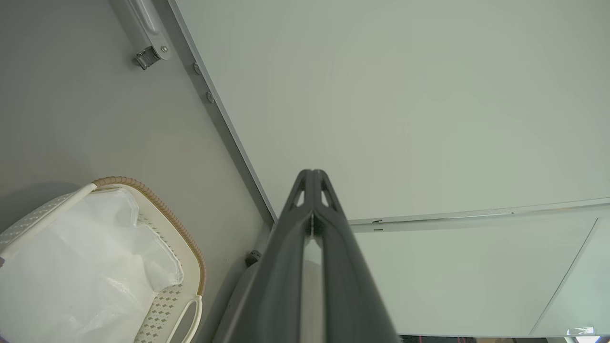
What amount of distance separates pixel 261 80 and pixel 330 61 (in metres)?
0.196

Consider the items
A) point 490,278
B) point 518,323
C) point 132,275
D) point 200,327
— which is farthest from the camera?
point 518,323

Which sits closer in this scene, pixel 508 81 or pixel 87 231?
pixel 87 231

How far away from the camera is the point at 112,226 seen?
1.248ft

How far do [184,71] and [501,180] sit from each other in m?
1.006

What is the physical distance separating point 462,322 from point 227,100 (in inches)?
60.13

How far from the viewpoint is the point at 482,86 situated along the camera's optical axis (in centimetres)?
55.6

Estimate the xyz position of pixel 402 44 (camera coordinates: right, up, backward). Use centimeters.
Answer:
(23.0, 28.4, -54.2)

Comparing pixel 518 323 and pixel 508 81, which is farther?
pixel 518 323

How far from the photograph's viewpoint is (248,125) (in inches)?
28.86

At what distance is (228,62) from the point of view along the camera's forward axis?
0.633m

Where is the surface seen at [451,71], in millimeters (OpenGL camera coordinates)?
(354, 224, -553)

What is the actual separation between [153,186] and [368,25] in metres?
0.627

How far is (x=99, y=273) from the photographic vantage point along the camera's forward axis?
367mm

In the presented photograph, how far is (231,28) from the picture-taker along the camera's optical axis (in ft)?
1.918

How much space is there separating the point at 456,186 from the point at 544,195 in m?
0.263

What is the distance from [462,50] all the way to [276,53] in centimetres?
44.5

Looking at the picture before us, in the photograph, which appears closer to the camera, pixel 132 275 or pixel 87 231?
pixel 87 231

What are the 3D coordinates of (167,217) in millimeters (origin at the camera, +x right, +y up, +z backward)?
(-246, -97, -410)

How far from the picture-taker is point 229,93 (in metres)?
0.685

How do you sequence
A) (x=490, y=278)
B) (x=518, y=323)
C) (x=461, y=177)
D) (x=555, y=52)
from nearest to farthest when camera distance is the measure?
(x=555, y=52) < (x=461, y=177) < (x=490, y=278) < (x=518, y=323)

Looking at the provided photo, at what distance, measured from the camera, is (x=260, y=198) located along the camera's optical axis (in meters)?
0.996

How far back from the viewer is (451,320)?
45.59 inches
